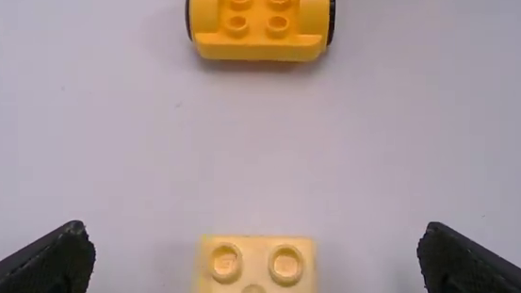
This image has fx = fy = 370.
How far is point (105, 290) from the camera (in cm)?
11.6
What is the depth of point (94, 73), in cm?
16.7
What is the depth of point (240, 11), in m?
0.153
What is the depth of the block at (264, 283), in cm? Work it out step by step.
Real span: about 3.3 cm
Edges: (192, 283), (316, 283)
Apparent span = 316 - 192 = 124 px
Distance from the camera = focal length * real span / apparent span = 370 * 3.3 / 124 = 9.8 cm
